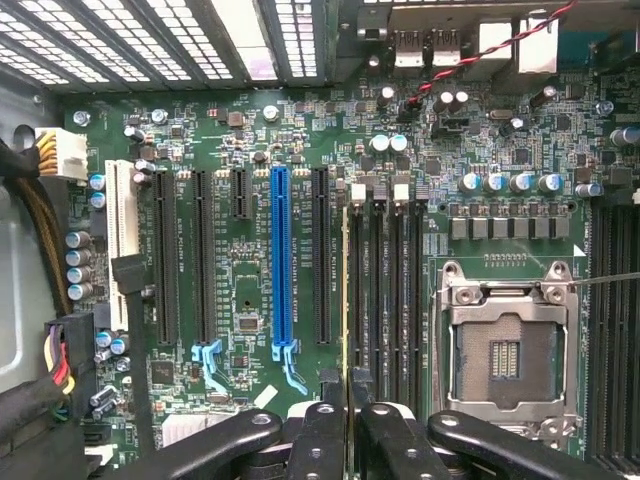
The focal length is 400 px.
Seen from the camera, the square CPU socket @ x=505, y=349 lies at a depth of 0.201 meters.
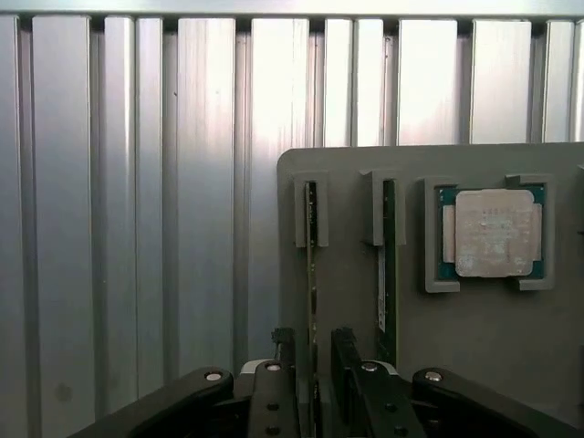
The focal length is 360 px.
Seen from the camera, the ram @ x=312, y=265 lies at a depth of 0.178 meters.
